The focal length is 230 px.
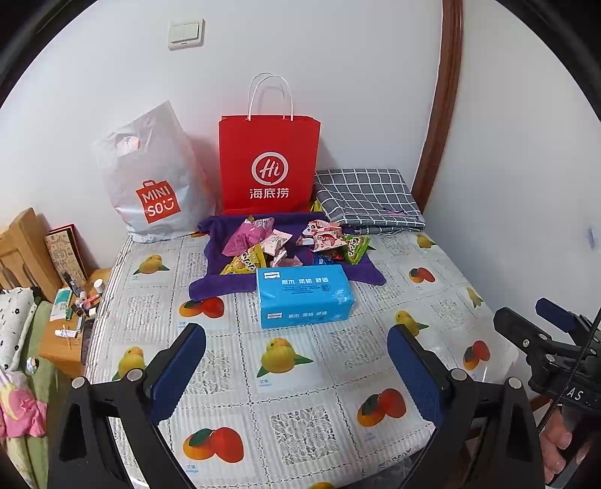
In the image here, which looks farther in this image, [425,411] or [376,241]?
[376,241]

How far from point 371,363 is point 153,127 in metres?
0.561

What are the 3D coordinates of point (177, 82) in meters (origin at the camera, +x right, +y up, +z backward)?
(-0.295, 0.442, -0.385)

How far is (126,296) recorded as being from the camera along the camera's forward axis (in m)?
0.368

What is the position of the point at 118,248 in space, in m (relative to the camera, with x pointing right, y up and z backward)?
(-0.611, 0.044, -0.620)

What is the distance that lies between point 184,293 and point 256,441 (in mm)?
290

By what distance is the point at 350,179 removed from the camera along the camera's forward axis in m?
0.666

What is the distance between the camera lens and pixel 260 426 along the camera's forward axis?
24.7 cm

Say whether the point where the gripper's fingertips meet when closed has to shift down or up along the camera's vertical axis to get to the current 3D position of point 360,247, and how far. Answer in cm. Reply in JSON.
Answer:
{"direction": "up", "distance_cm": 6.4}

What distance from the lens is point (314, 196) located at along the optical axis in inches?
24.68

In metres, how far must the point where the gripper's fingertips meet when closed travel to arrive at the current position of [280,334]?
0.249

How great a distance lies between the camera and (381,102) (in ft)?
1.799

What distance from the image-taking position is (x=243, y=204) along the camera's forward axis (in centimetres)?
54.7

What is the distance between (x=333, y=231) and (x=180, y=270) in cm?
33.5

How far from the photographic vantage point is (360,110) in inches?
21.93

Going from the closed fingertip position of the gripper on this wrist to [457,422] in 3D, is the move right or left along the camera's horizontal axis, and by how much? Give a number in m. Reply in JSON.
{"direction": "right", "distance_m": 0.048}

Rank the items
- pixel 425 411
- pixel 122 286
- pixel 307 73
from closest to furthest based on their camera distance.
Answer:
pixel 425 411, pixel 122 286, pixel 307 73

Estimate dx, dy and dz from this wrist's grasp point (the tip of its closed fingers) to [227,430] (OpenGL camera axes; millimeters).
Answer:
(-92, -189, -104)

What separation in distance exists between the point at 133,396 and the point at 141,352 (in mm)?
330

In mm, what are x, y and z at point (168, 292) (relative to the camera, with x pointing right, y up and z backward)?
(-247, -61, -394)

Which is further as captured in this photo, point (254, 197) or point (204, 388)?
point (254, 197)

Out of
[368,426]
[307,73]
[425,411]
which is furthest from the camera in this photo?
[307,73]

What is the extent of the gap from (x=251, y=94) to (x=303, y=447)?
2.350 ft

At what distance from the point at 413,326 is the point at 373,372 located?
137mm

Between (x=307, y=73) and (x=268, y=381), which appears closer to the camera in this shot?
(x=268, y=381)

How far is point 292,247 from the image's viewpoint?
0.530 metres

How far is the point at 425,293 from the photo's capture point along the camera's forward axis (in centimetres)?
46.0
